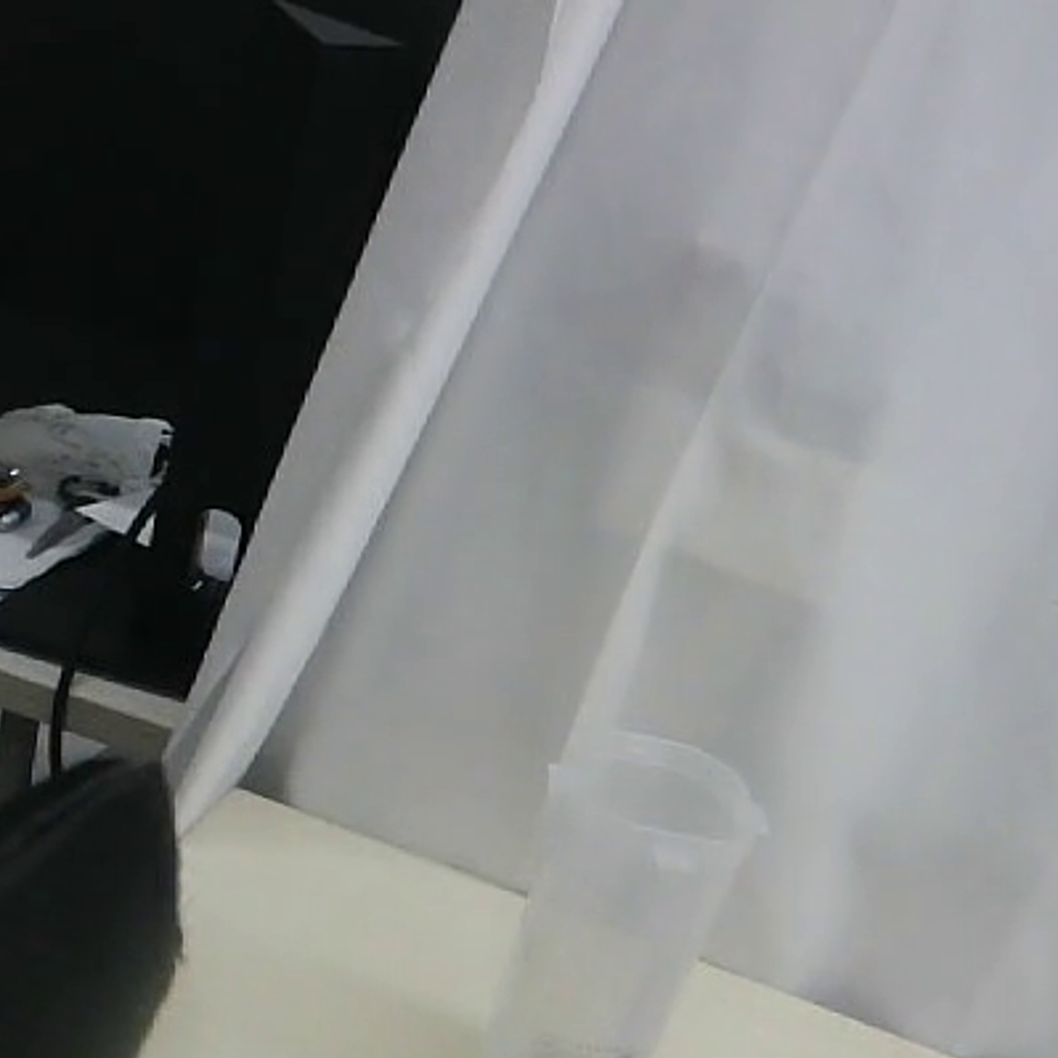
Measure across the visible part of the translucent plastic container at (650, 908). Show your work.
Actual span ≈ 6.7 cm
Opposite edges: (524, 921), (677, 994)
Apparent span = √((677 - 524)² + (994 - 921)²) = 170 px
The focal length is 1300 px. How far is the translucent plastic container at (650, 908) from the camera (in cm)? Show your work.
Depth = focal length × actual span / apparent span = 1300 × 6.7 / 170 = 51.2 cm
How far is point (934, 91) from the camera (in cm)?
57.7
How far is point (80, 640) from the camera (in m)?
0.795
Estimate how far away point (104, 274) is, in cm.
81.5
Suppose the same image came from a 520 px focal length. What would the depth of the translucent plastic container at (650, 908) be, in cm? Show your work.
Depth = focal length × actual span / apparent span = 520 × 6.7 / 170 = 20.5 cm
